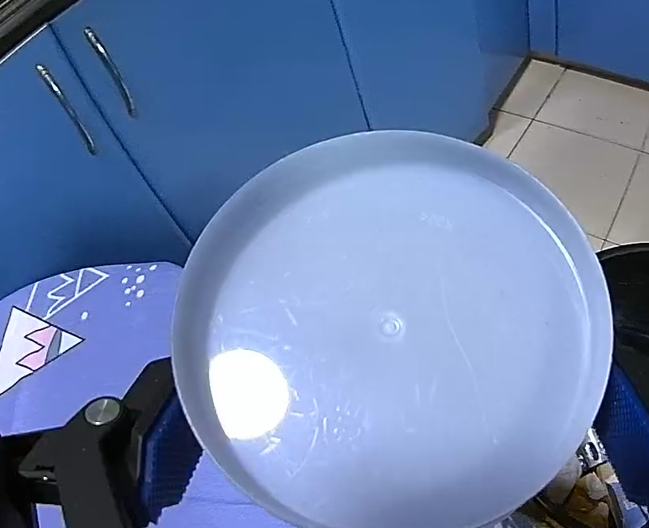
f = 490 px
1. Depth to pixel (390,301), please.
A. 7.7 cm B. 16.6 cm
A
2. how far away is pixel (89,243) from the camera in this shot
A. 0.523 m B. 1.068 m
A
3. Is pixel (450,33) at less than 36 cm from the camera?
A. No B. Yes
A
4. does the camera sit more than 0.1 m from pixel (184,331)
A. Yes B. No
B
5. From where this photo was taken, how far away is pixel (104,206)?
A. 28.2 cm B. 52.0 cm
B
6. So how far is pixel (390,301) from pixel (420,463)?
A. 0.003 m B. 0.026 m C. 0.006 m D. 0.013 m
B
